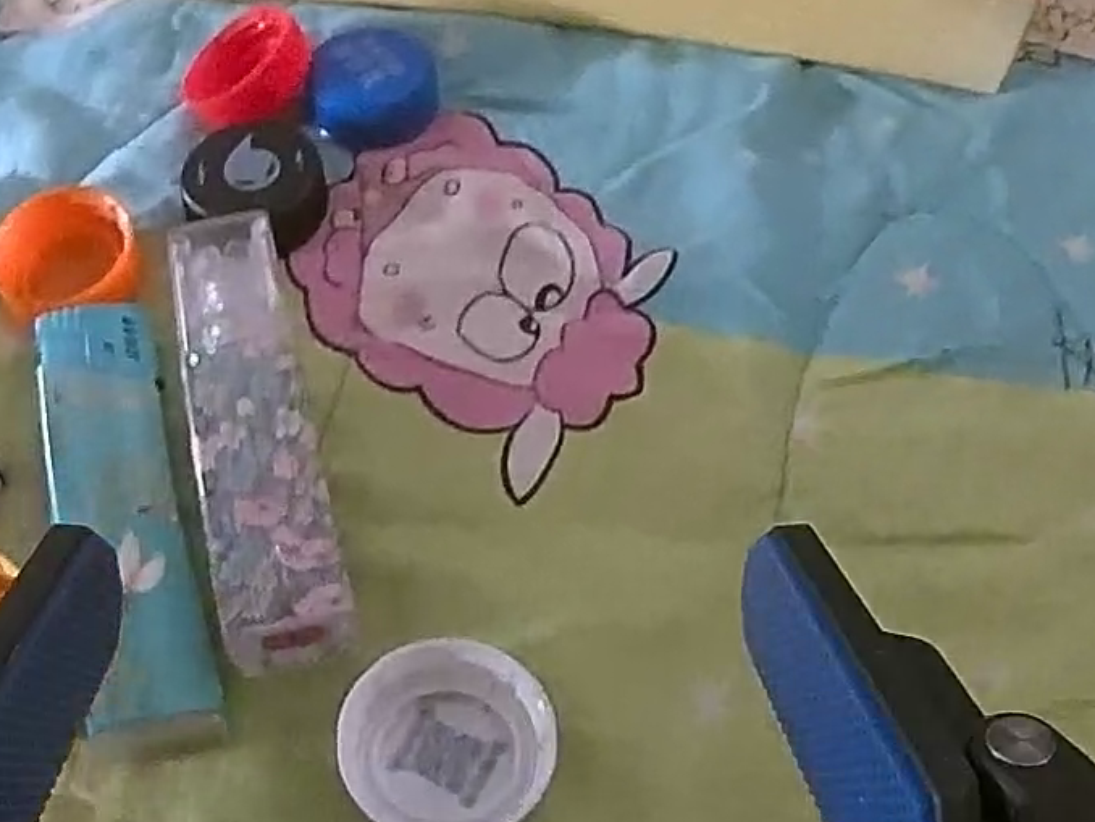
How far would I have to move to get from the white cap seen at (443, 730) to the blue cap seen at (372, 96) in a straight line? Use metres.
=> 0.130 metres.
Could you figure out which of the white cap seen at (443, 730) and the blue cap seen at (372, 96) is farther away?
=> The blue cap.
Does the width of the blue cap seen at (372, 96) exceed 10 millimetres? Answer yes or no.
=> Yes.
